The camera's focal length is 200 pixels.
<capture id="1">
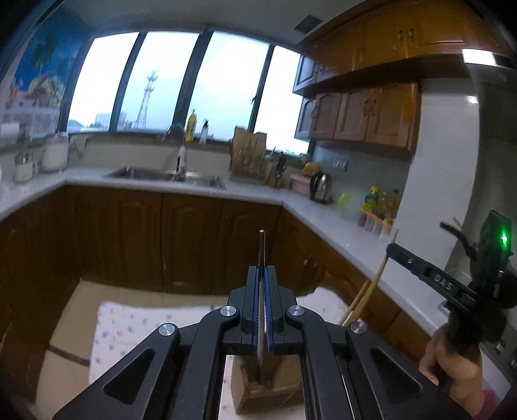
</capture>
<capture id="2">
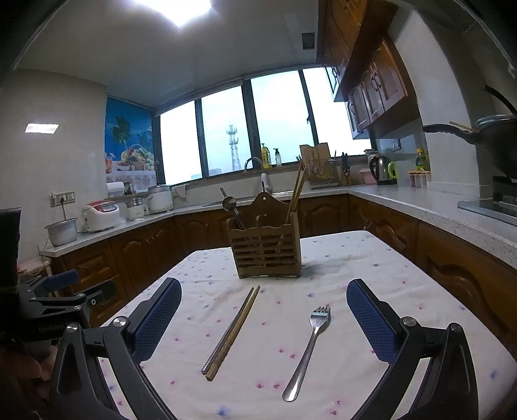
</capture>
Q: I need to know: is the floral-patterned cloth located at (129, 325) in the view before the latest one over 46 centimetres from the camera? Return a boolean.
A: false
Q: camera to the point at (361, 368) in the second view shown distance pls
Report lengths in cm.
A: The point at (361, 368) in the second view shown appears at a camera distance of 14.0 centimetres.
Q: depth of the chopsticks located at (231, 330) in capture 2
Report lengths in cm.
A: The chopsticks located at (231, 330) in capture 2 lies at roughly 24.4 centimetres from the camera.
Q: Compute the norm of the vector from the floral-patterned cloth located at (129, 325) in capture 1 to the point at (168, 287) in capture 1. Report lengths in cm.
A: The floral-patterned cloth located at (129, 325) in capture 1 and the point at (168, 287) in capture 1 are 83.6 centimetres apart.
